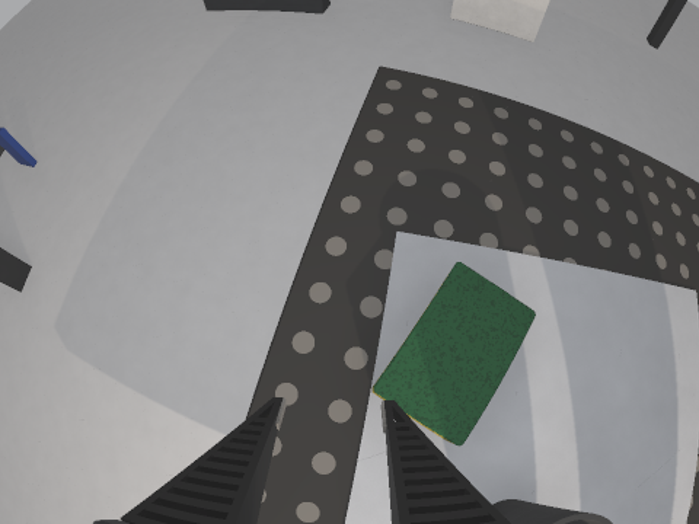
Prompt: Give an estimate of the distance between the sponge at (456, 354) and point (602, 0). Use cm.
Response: Around 279.4 cm.

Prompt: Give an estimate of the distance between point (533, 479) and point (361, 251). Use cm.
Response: Around 19.6 cm.

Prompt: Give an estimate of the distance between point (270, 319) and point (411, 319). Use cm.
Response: Around 66.4 cm.

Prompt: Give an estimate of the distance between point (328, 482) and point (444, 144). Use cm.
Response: Around 26.5 cm.

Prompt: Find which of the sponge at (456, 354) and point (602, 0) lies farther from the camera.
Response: Point (602, 0), it's more distant.

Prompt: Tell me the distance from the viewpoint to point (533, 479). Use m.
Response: About 0.185 m from the camera.

